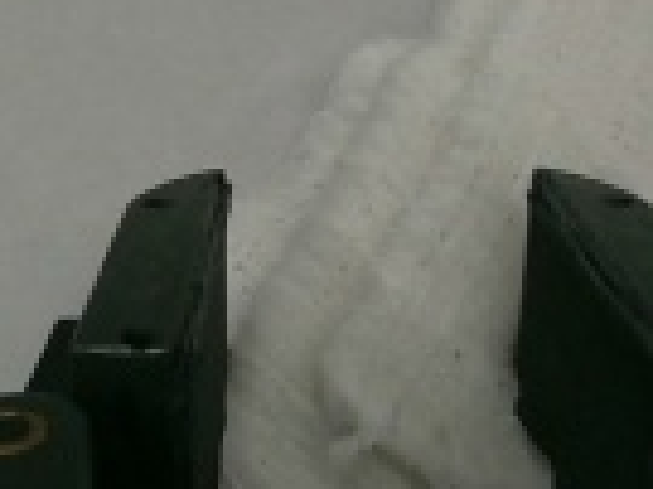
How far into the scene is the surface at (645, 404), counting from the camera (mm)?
~70 millimetres
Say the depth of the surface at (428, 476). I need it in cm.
~8.9 centimetres
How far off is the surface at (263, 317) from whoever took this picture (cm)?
~9.7 centimetres
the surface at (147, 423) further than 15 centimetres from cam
No
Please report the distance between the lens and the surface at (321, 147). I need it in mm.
~116 millimetres
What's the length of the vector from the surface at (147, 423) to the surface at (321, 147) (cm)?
~5.3 centimetres
